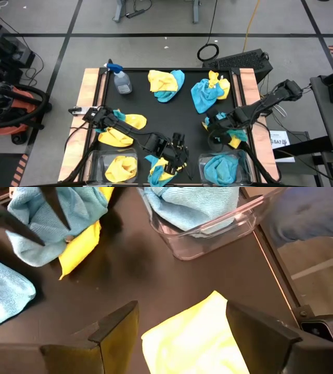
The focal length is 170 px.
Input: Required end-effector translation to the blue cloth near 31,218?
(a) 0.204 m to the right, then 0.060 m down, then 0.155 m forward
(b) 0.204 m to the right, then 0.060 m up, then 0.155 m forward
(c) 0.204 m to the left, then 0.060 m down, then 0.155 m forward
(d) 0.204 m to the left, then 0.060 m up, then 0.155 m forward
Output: (d)
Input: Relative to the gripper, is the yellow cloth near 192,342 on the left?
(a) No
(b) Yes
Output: (a)
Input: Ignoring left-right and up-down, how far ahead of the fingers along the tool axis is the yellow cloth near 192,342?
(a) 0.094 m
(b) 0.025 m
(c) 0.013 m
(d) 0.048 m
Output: (a)
